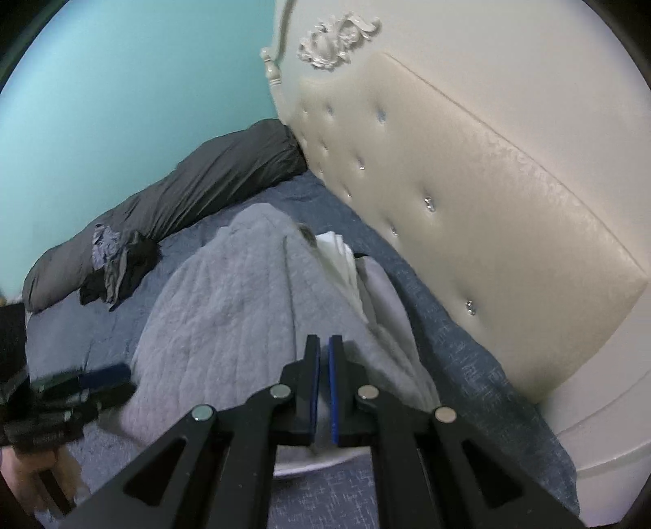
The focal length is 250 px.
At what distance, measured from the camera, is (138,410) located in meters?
0.123

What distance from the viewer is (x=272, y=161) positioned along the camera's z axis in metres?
0.757

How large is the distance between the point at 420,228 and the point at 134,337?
65.8 centimetres

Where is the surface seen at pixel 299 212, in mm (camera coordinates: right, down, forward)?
(-65, -174, 643)

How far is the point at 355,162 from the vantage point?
1.424 ft

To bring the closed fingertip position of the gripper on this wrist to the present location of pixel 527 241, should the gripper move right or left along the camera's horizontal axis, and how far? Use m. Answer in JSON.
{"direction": "right", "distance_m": 0.166}

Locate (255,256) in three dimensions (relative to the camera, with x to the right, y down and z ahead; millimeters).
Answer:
(-55, -18, 195)

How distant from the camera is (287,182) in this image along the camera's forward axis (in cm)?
80.4

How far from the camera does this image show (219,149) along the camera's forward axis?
767mm

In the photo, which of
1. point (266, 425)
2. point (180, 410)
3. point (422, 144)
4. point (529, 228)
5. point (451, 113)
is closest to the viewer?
point (266, 425)

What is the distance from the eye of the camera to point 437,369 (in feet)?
0.843

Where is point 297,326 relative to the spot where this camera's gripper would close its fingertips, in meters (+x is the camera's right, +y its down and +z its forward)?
(-0.016, -0.009, 0.013)

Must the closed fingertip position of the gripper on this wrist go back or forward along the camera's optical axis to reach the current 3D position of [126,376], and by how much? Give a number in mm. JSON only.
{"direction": "forward", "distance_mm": 27}

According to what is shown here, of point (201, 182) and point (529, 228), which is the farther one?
point (201, 182)

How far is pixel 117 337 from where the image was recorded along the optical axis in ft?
1.614

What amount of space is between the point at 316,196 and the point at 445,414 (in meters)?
0.675

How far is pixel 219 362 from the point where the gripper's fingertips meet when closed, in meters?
0.065

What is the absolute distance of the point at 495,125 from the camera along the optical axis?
0.469ft

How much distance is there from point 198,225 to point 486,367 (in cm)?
89.4

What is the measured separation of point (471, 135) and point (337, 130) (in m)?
0.340

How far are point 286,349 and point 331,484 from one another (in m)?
0.201

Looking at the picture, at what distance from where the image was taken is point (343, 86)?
33.2 cm

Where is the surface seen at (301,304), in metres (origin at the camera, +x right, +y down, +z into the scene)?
(-0.014, 0.016, 0.153)

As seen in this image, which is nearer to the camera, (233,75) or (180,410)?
(180,410)

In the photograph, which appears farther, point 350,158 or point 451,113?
point 350,158

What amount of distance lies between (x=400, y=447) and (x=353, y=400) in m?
0.027

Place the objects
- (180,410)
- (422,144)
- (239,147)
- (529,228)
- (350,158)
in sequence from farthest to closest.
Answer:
(239,147)
(350,158)
(422,144)
(529,228)
(180,410)
